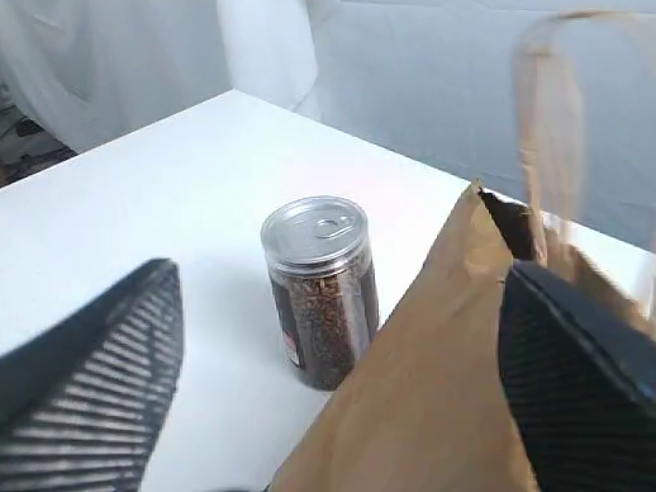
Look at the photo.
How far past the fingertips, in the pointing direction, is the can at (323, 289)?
0.246 metres
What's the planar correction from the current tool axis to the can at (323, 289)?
left: 0.005 metres and down: 0.143 metres
